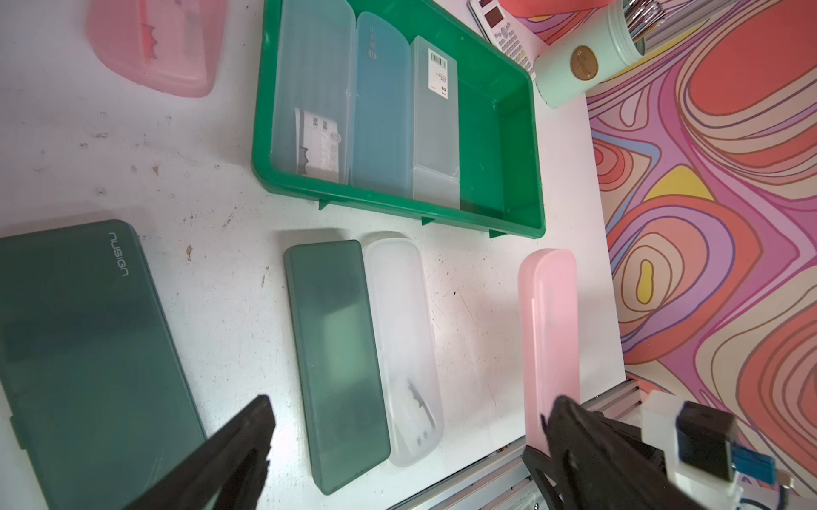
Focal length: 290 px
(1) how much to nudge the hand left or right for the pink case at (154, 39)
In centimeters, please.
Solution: 19.0cm left.
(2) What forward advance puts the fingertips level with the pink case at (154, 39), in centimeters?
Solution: 19.4cm.
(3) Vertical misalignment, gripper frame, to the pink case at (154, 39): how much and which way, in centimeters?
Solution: 12.4cm up.
